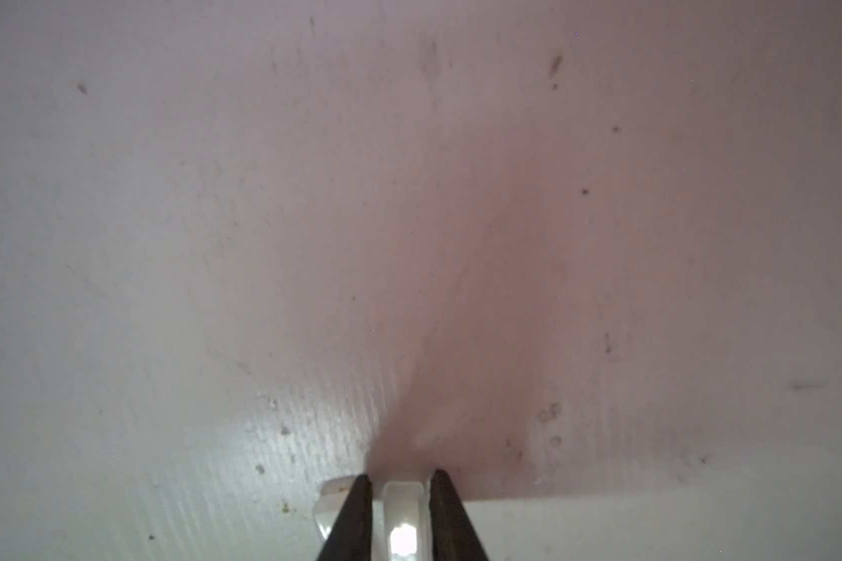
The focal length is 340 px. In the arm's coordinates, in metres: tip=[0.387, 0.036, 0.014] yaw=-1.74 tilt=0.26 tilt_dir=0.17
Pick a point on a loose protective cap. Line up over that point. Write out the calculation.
Loose protective cap: pixel (404, 519)
Going straight down, the gripper lands at: (406, 491)
Error right in the image: about -0.001 m
Error up in the image: about -0.007 m
Image right, in the arm's axes = (cos(yaw), sin(yaw)) = (cos(-1.74), sin(-1.74)) = (-0.168, -0.986)
Image up, in the arm's axes = (-sin(yaw), cos(yaw)) = (0.986, -0.168)
Move = error right * image right + error up * image up = -0.001 * (-0.168, -0.986) + (-0.007) * (0.986, -0.168) = (-0.007, 0.002) m
New position = tip + move = (0.387, 0.036) + (-0.007, 0.002) = (0.380, 0.038) m
Distance to move = sqrt((-0.007)^2 + 0.002^2) = 0.007 m
Lined up before moving (within 0.02 m)? 0.007 < 0.02, so yes
